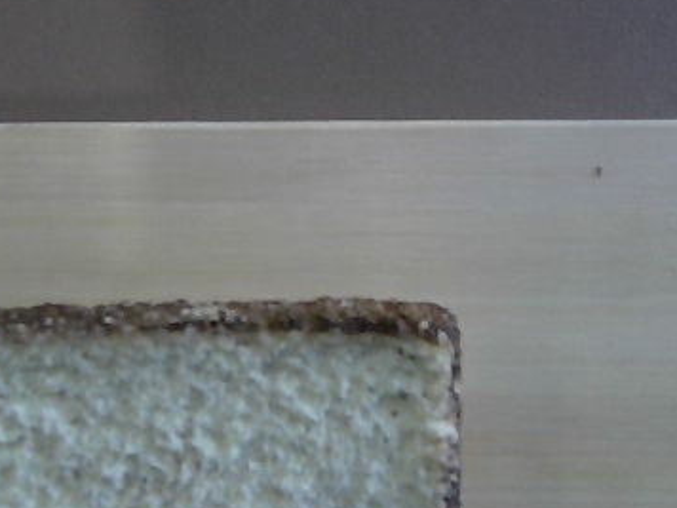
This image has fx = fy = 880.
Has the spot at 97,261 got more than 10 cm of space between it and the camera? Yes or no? yes
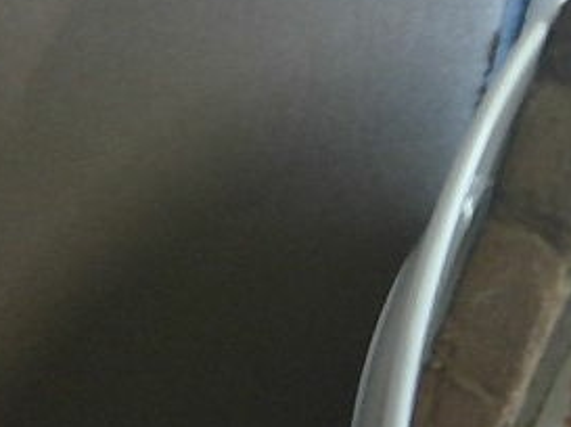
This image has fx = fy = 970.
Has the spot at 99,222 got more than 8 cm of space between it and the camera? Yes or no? yes
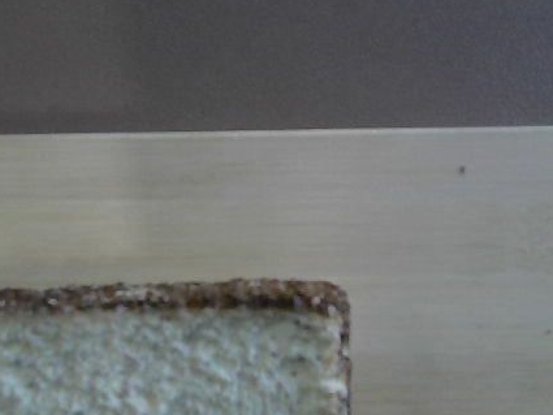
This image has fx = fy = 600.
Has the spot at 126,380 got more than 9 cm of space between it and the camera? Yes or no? yes
